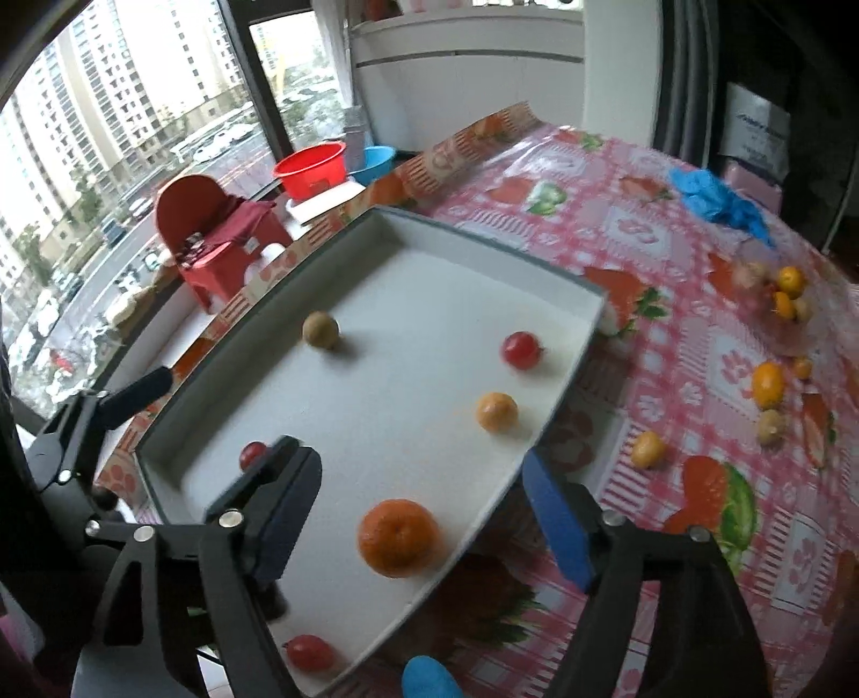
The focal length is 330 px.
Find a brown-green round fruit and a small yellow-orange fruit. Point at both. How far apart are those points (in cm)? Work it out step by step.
Brown-green round fruit: pixel (321, 331), depth ≈ 19.1 cm
Small yellow-orange fruit: pixel (497, 412), depth ≈ 14.8 cm
Gap across the image ≈ 10.4 cm
Depth gap = 19.1 - 14.8 = 4.3 cm
Straight-line distance = √(gap across the image² + depth gap²) = √(10.4² + 4.3²) = 11.3 cm
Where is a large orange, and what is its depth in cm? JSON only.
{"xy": [398, 537], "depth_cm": 11.6}
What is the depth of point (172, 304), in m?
1.008
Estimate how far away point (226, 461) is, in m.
0.169
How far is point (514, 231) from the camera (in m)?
0.253
